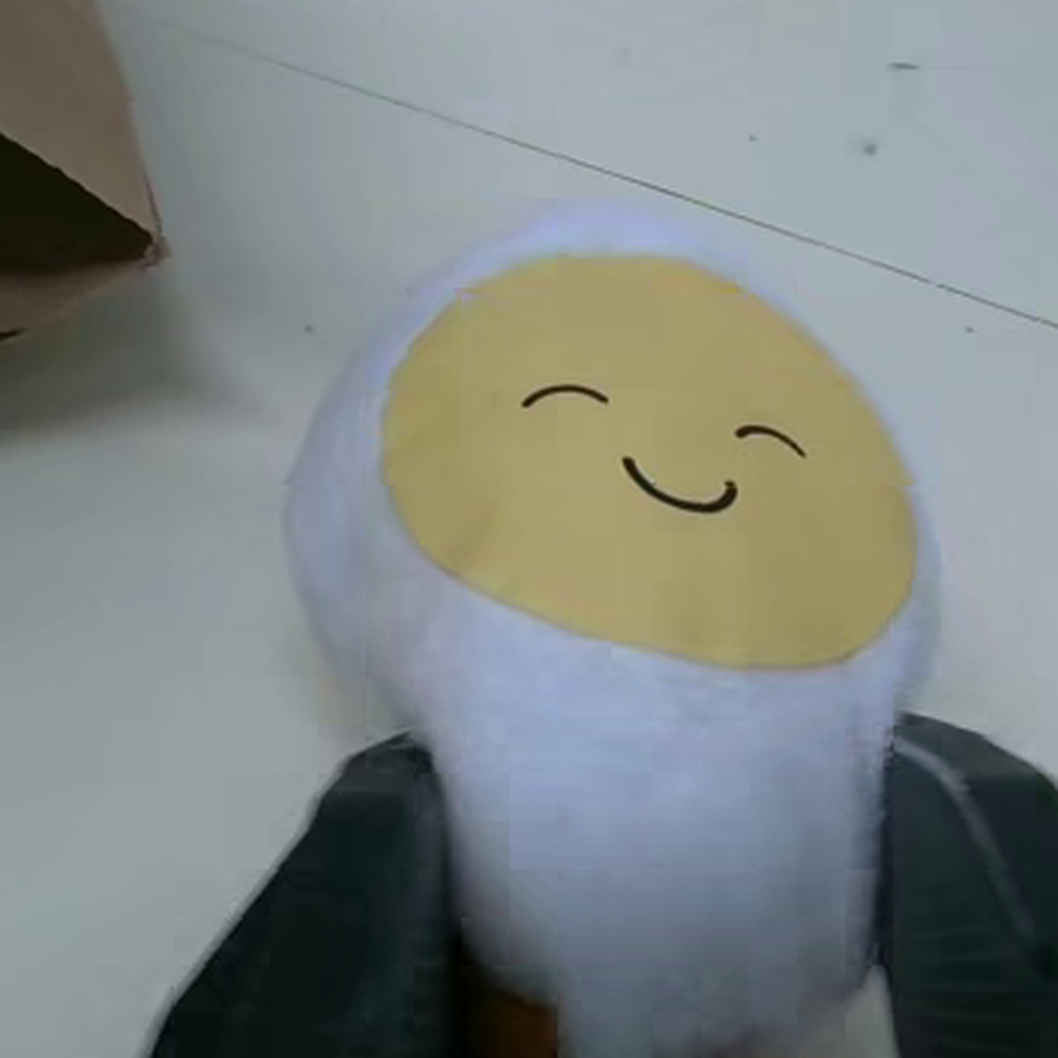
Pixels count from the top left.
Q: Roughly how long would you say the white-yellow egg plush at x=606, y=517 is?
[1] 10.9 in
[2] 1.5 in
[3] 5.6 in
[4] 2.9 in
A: 4
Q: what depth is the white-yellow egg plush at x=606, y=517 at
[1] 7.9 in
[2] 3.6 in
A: 2
